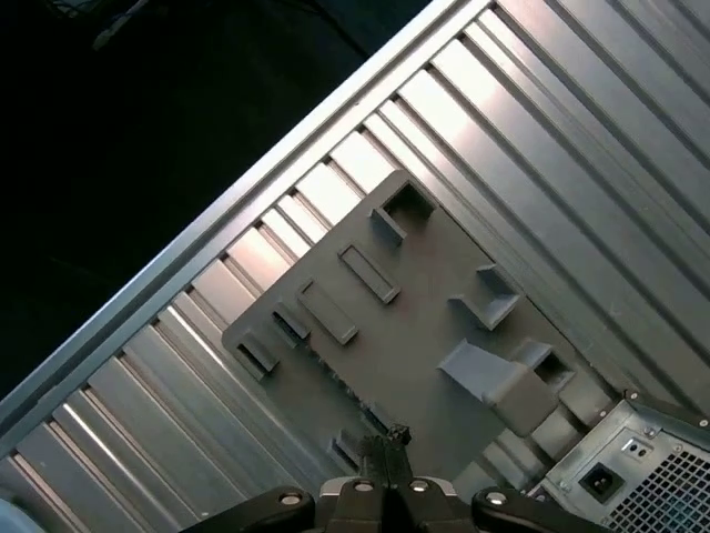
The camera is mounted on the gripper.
Find the distance between the plate at pixel column 423, row 311 and the camera. Report lengths in mm. Answer in JSON.
=> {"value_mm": 359}
Is pixel column 500, row 136 in excess of 850 mm from the lens? Answer in JSON.
=> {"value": false}
Pixel column 288, row 469 to the plate at pixel column 423, row 311, how far in mm? Answer in JSON.
=> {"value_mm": 171}
depth of pixel column 146, row 293
Report lengths in mm. Answer in JSON.
=> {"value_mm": 368}
From this vantage point, how far off is pixel column 201, row 144 in mm? Answer in JSON.
=> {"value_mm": 1166}
Would you say pixel column 151, row 366 or pixel column 337, row 499 is farther from the camera? Answer in JSON.
=> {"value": "pixel column 151, row 366"}
Camera distance of pixel column 288, row 469 in mm? Answer in JSON.
=> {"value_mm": 361}
